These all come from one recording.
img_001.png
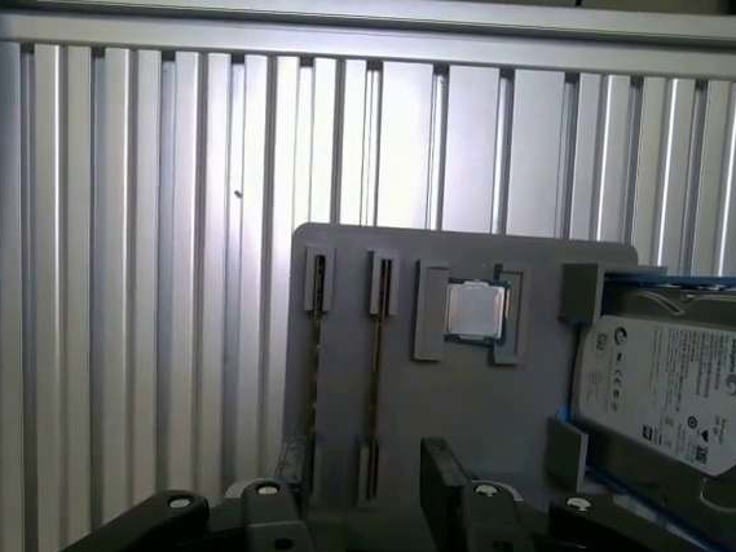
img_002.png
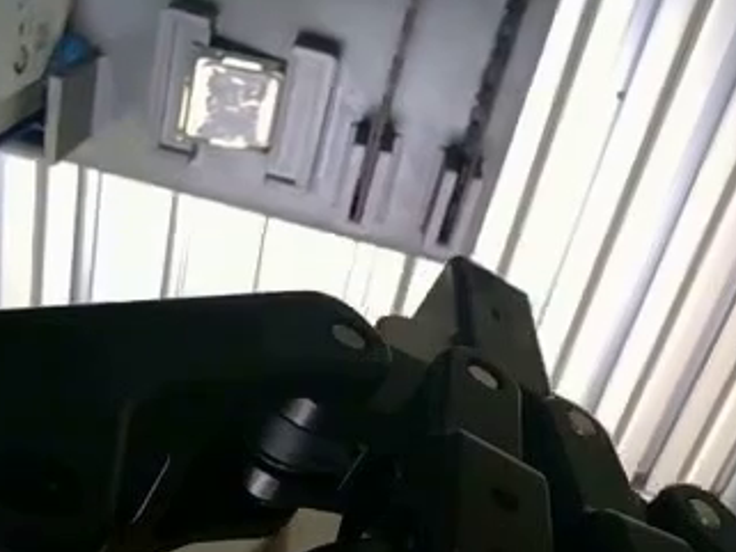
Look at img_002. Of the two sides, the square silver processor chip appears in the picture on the left.
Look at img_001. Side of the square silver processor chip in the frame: right.
